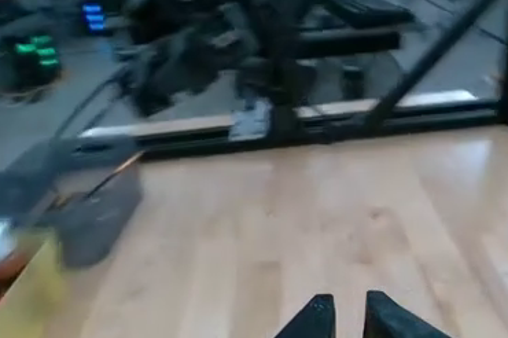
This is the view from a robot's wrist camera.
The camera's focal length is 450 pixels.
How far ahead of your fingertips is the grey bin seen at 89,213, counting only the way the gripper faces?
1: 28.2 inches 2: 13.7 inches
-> 2
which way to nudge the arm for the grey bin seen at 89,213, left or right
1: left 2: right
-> 1
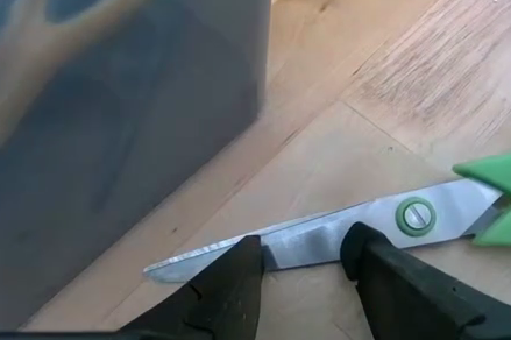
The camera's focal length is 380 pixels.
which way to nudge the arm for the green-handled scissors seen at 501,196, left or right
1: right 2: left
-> 1
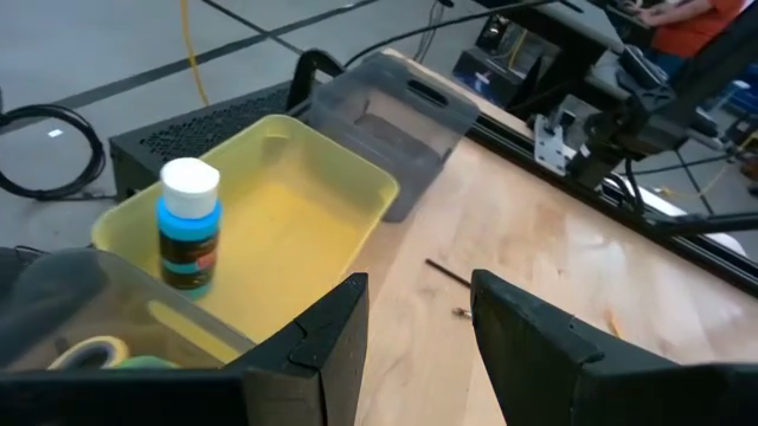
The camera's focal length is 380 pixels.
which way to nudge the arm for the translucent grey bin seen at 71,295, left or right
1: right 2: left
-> 2
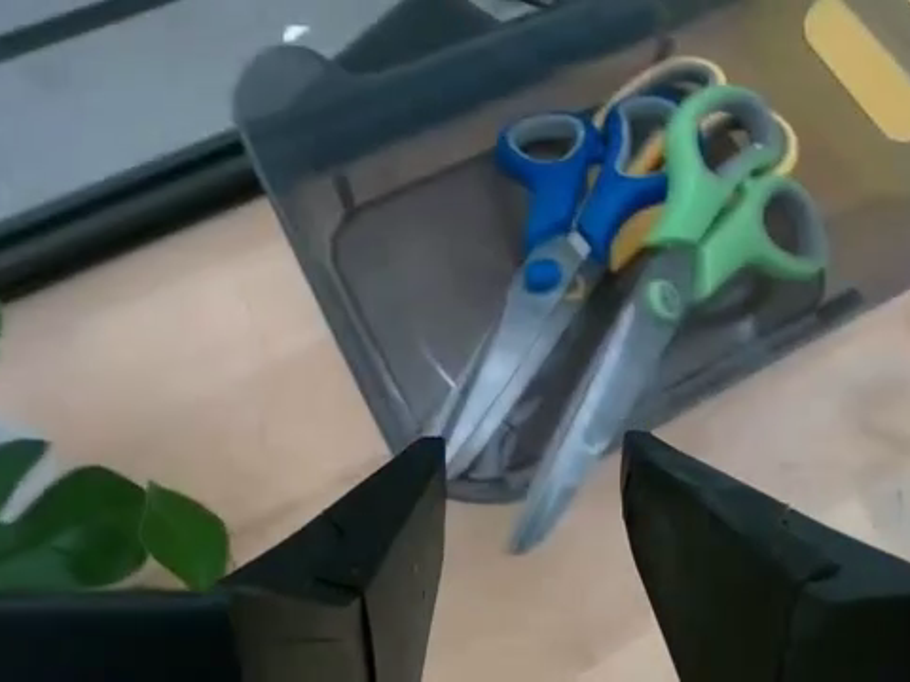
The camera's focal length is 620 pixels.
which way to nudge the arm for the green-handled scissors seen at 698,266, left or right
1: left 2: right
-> 2
